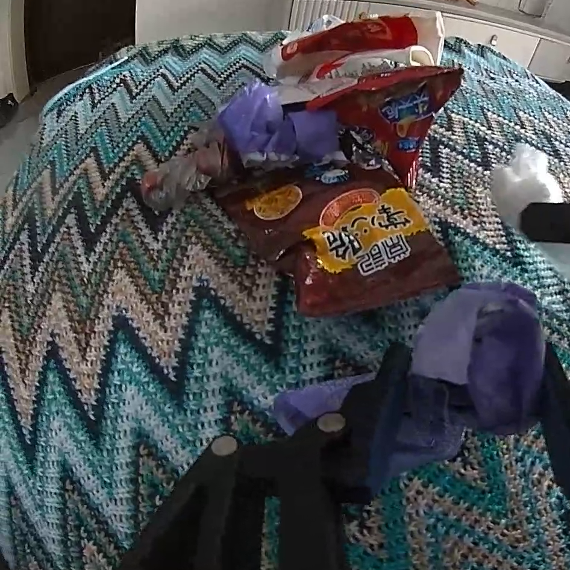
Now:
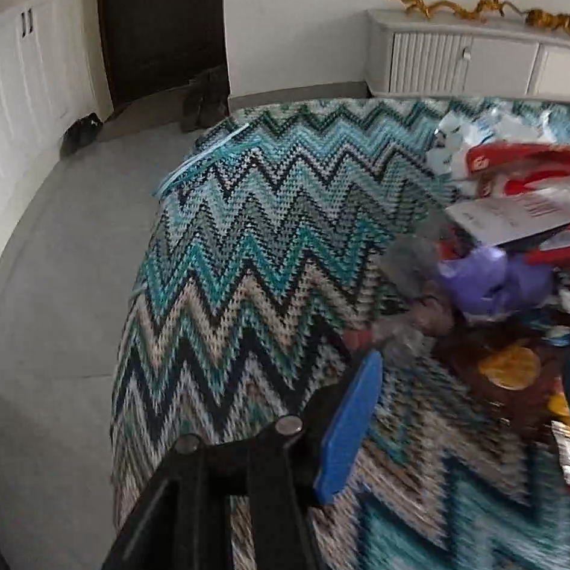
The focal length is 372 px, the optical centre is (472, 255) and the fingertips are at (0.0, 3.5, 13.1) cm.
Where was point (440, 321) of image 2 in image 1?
[216, 160]
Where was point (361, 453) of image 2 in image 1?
[127, 280]
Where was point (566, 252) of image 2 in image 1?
[339, 94]
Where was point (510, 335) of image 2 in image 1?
[283, 177]
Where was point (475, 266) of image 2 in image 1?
[246, 104]
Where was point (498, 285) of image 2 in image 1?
[270, 123]
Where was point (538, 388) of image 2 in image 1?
[295, 218]
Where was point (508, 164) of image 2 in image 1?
[325, 52]
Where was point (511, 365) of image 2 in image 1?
[276, 200]
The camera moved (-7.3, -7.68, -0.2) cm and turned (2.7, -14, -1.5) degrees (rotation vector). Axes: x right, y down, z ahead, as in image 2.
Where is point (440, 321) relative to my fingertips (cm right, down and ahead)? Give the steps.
In image 1: (216, 160)
Lens distortion: too large to triangulate
Estimated depth ≈ 18.3 cm
Right of the camera = (x - centre x) × depth / focal length = (440 - 472) × 18.3 / 372 = -1.6 cm
Down from the camera = (y - centre y) × depth / focal length = (321 - 255) × 18.3 / 372 = 3.2 cm
From the fingertips = (right, down, depth) - fingertips = (-1.6, 3.2, 18.3) - (0.0, 3.5, 13.1) = (-1.6, -0.3, 5.2) cm
Would the fingertips close on that exact spot? no
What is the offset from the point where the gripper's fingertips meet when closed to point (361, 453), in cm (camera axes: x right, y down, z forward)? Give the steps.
In image 1: (127, 280)
Lens distortion: too large to triangulate
Estimated depth ≈ 14.8 cm
Right of the camera ≈ -5.1 cm
Down from the camera ≈ 9.1 cm
From the fingertips = (right, down, depth) - fingertips = (-5.1, 9.1, 14.8) - (0.0, 3.5, 13.1) = (-5.1, 5.6, 1.7) cm
Would the fingertips close on that exact spot? no
